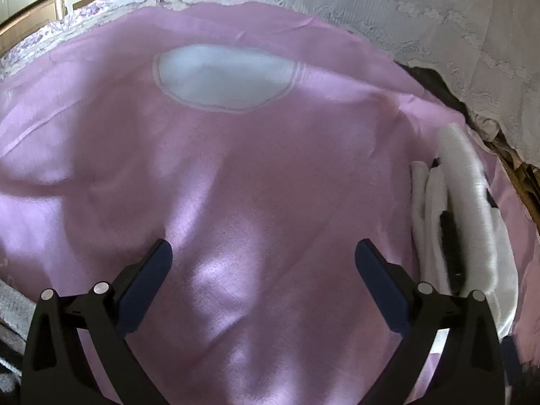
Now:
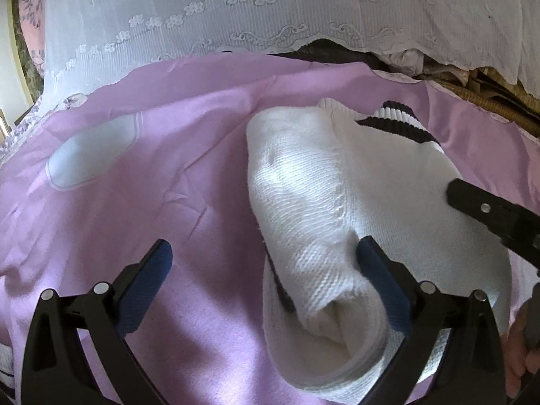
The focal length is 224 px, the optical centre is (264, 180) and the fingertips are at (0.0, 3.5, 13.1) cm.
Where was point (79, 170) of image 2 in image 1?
[216, 90]
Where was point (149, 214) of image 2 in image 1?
[336, 185]
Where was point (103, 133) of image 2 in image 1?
[249, 59]
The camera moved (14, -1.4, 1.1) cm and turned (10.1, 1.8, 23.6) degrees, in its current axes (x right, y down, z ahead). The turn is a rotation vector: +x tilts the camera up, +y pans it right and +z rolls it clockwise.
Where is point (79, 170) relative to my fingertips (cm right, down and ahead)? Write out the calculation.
Match in image 1: (216, 90)
Lens distortion: too large to triangulate
Depth ~ 20.1 cm
Right of the camera ~ -22.3 cm
Down from the camera ~ -1.1 cm
From the fingertips = (right, down, depth) - fingertips = (-22.3, -1.1, 20.1) - (0.0, 3.5, 13.1) = (-22.3, -4.6, 7.0) cm
Between the fingers? no
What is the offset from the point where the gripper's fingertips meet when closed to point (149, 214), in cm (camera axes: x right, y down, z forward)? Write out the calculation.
Match in image 1: (336, 185)
Lens distortion: too large to triangulate
Depth ~ 15.2 cm
Right of the camera ~ -8.7 cm
Down from the camera ~ 2.6 cm
From the fingertips = (right, down, depth) - fingertips = (-8.7, 2.6, 15.2) - (0.0, 3.5, 13.1) = (-8.7, -0.9, 2.1) cm
Between the fingers? no
